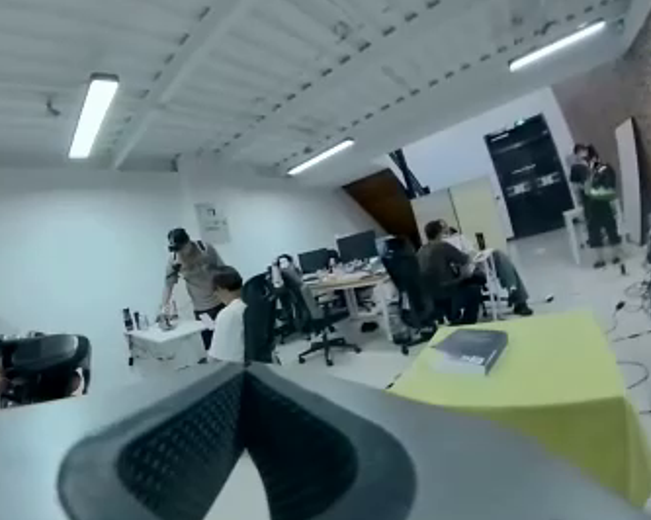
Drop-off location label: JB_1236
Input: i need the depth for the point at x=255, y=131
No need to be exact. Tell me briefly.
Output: About 3.5 m from the camera.
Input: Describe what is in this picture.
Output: It shows a white-walled workspace where several people stand or sit around desks and office chairs, with part of a dark gripper in the foreground.
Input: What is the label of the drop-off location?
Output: JB_1236
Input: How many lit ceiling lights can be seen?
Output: There are three lit ceiling lights.
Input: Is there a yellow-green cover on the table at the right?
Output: Yes, the table at the right has a yellow-green cover.
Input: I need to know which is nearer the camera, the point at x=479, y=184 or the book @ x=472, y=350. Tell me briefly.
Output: Going with the book @ x=472, y=350.
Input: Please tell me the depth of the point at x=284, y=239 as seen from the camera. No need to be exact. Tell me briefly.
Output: About 5.0 m from the camera.
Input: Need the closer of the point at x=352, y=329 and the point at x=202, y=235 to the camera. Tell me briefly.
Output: The point at x=202, y=235, it seems.
